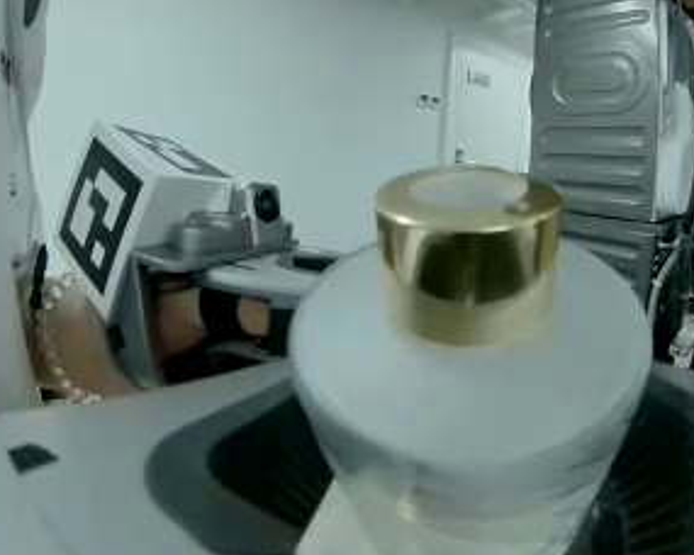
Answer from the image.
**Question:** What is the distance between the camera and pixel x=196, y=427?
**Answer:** roughly 6.4 cm

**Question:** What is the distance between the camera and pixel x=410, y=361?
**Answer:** roughly 6.2 cm

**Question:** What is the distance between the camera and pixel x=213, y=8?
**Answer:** roughly 178.9 cm

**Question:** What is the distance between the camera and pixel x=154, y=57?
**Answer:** roughly 177.4 cm

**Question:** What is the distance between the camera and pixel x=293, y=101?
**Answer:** roughly 214.6 cm

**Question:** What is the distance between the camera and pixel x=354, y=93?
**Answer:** roughly 229.7 cm

